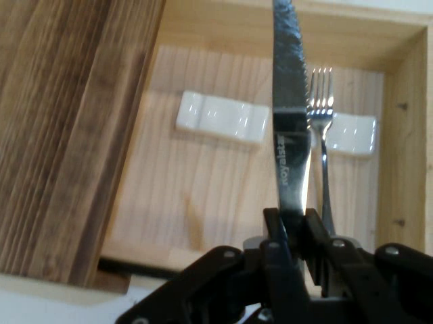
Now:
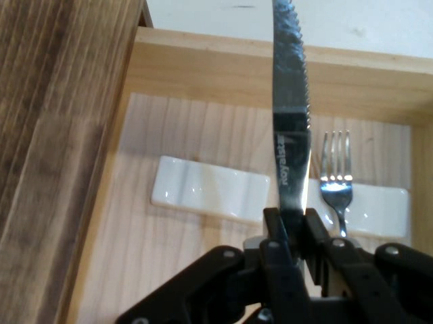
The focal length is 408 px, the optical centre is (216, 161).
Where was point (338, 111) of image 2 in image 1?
[326, 60]
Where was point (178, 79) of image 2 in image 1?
[199, 31]
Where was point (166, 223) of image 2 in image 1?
[186, 144]
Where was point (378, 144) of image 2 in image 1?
[357, 87]
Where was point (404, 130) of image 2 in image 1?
[378, 76]
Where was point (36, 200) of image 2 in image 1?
[98, 102]
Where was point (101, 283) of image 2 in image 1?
[136, 186]
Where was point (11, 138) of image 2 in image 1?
[78, 60]
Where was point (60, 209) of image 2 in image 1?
[115, 109]
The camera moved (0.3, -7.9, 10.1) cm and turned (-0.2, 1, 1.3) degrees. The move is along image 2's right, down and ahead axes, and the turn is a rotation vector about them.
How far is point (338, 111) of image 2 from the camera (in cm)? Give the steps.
Match in image 1: (326, 60)
Lens distortion: small
Without the rotation = (326, 60) rotated by (0.2, -1, -1.3) degrees = (316, 57)
Disparity in y = 57 - 111 = -54 px
Pixels from centre = 57 - 161 = -104 px
Depth = (focal length · move down - pixels from centre · move ahead) / disparity = (408 · (-7.9) - (-104) · 10.1) / (-54) = (-3223.2 - (-1050.4)) / (-54) = -2172.8 / (-54) = 40.2 cm
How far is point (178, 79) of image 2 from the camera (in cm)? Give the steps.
Match in image 1: (199, 31)
Lens distortion: small
Without the rotation = (199, 31) rotated by (0.2, -1, -1.3) degrees = (189, 30)
Disparity in y = 30 - 79 = -49 px
Pixels from centre = 30 - 161 = -131 px
Depth = (focal length · move down - pixels from centre · move ahead) / disparity = (408 · (-7.9) - (-131) · 10.1) / (-49) = (-3223.2 - (-1323.1)) / (-49) = -1900.1 / (-49) = 38.8 cm
